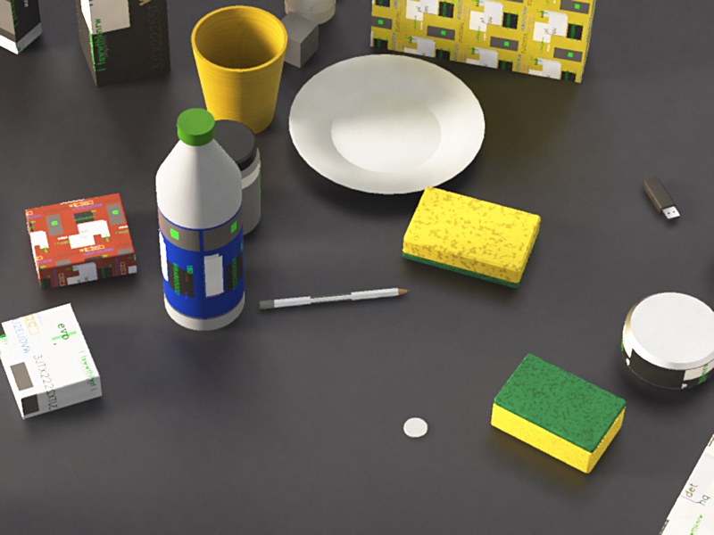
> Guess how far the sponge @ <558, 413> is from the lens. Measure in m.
1.68 m.
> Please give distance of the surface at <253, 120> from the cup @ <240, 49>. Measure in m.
0.07 m.
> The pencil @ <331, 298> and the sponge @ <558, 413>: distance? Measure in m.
0.24 m.
